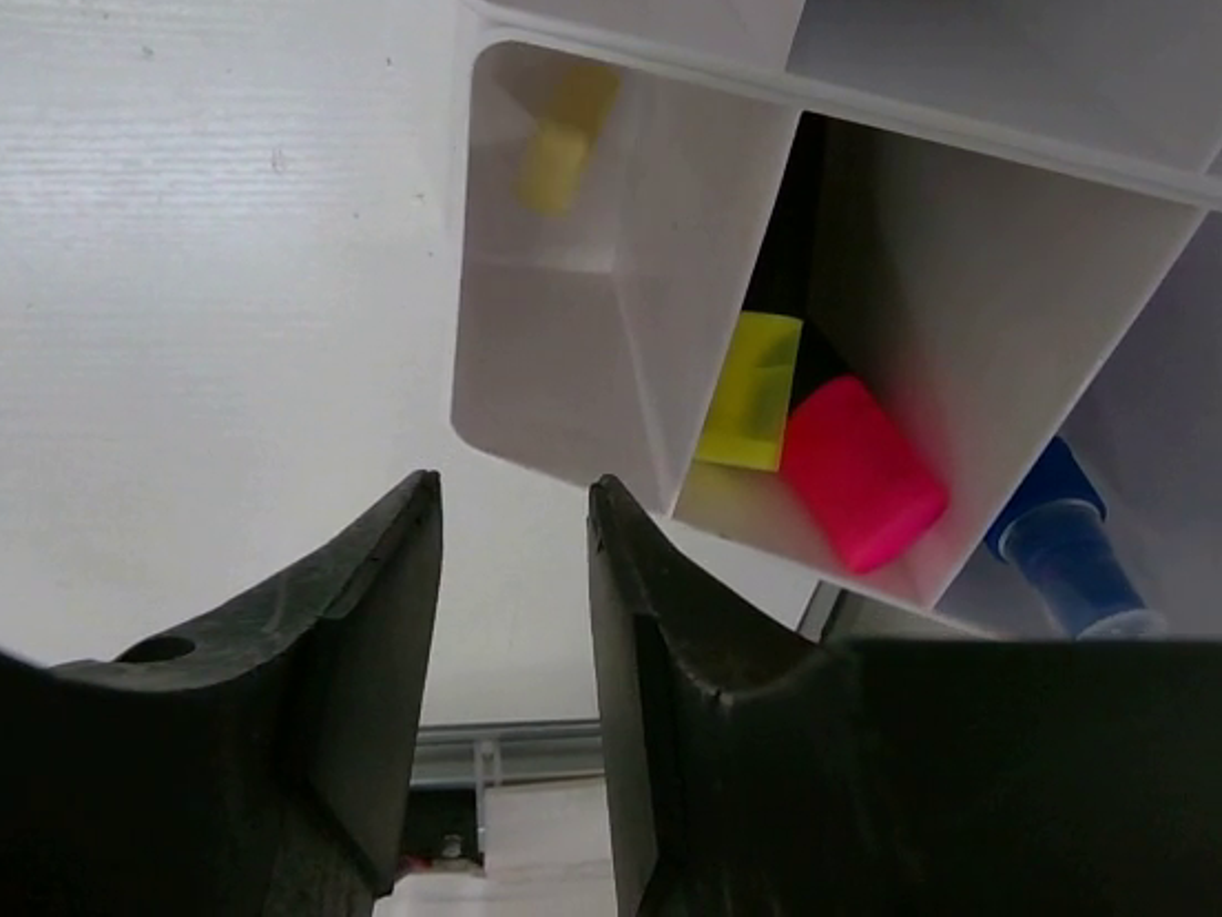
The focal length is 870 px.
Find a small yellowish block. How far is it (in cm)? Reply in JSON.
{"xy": [552, 167], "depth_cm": 22.3}
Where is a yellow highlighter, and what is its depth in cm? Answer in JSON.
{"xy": [751, 393], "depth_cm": 18.1}
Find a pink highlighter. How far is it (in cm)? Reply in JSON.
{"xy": [860, 475], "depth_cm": 17.1}
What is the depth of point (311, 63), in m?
0.205
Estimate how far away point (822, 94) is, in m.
0.120
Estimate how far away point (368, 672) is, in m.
0.101
